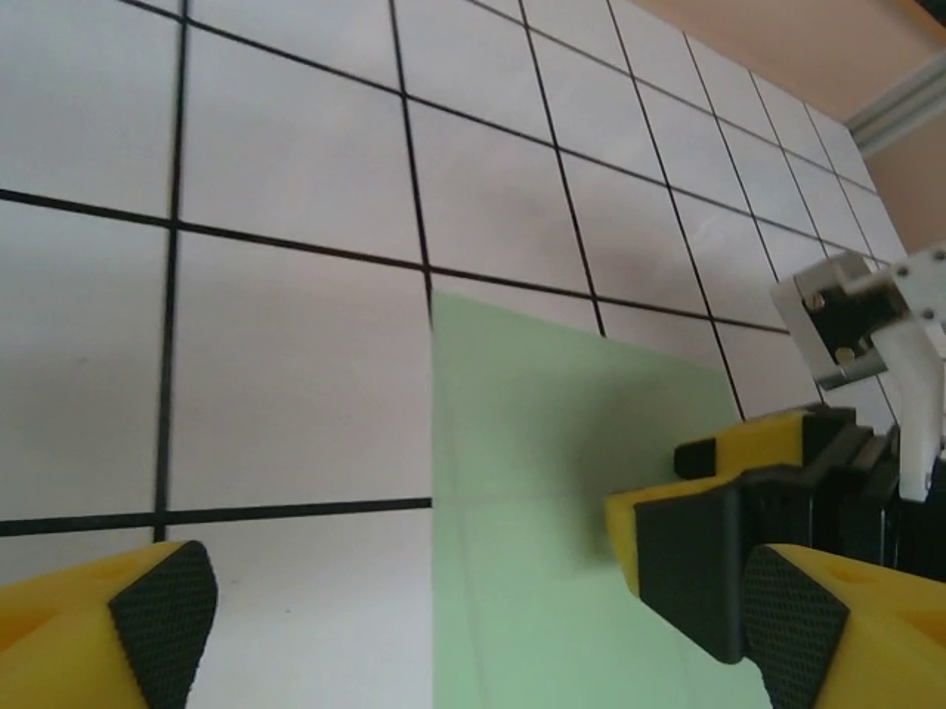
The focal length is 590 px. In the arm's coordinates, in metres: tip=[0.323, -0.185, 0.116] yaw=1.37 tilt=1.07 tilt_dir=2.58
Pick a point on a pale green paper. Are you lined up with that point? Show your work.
Pale green paper: at (556, 417)
Going straight down, the gripper lands at: (284, 617)
Error right in the image ≈ 0.108 m
Error up in the image ≈ 0.087 m
Image right, in the arm's axes = (cos(yaw), sin(yaw)) = (cos(1.37), sin(1.37)) = (0.199, 0.980)
Image up, in the arm's axes = (-sin(yaw), cos(yaw)) = (-0.980, 0.199)
Move = error right · image right + error up · image up = 0.108 · (0.199, 0.980) + 0.087 · (-0.980, 0.199) = (-0.064, 0.123) m
Target = tip + move = (0.323, -0.185) + (-0.064, 0.123) = (0.259, -0.062) m
Length of the move = √((-0.064)² + 0.123²) = 0.139 m
Lined up (within 0.02 m)? 0.139 ≥ 0.02, so no
